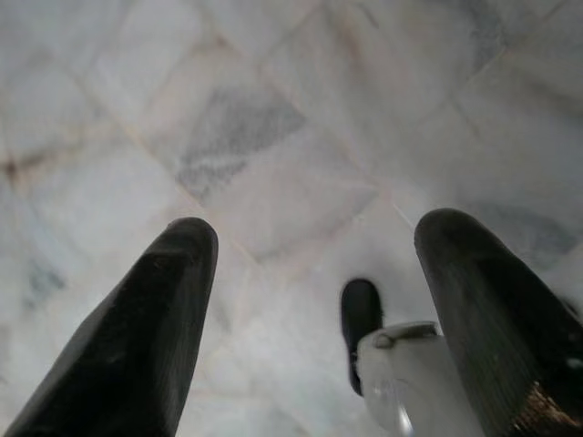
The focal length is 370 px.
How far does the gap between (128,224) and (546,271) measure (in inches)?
29.06

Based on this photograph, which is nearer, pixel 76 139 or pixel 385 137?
pixel 385 137

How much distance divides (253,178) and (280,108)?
0.14 m

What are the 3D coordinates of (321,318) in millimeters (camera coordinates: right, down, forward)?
(45, 172, 644)

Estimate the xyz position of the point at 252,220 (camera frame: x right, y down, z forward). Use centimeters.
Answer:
(-7.5, 0.3, 66.3)

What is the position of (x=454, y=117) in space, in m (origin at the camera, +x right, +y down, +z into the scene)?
(0.272, -0.173, 0.630)

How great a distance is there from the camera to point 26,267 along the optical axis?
28.06 inches

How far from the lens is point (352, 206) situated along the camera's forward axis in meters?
0.64

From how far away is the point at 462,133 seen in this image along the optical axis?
0.63 metres

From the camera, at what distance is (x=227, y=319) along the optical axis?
26.07 inches

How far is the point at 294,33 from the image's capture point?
2.187 ft

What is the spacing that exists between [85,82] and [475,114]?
0.74 meters

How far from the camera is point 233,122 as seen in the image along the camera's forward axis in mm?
673

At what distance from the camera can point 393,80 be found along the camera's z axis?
0.64 metres

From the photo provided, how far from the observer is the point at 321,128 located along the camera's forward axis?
655mm

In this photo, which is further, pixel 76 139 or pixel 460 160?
pixel 76 139

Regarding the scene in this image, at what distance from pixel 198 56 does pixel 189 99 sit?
8.2cm

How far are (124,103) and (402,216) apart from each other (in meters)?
0.56

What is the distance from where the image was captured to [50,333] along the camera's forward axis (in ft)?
2.31

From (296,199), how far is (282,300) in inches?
7.06
